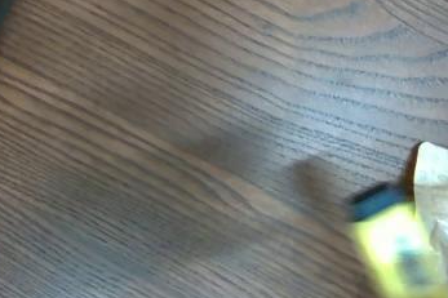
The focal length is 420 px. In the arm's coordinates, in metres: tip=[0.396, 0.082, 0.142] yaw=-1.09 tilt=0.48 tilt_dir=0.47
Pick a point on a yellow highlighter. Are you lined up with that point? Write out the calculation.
Yellow highlighter: at (409, 278)
Going straight down, the gripper lands at: (209, 168)
Error right in the picture ≈ 0.117 m
Error up in the picture ≈ -0.063 m
Picture right, in the arm's axes = (cos(yaw), sin(yaw)) = (cos(-1.09), sin(-1.09)) = (0.462, -0.887)
Picture up, in the arm's axes = (-sin(yaw), cos(yaw)) = (0.887, 0.462)
Move = error right × picture right + error up × picture up = 0.117 × (0.462, -0.887) + (-0.063) × (0.887, 0.462) = (-0.002, -0.133) m
Target = tip + move = (0.396, 0.082) + (-0.002, -0.133) = (0.394, -0.051) m
Distance to move = √((-0.002)² + (-0.133)²) = 0.133 m
Lined up (within 0.02 m)? 0.133 ≥ 0.02, so no
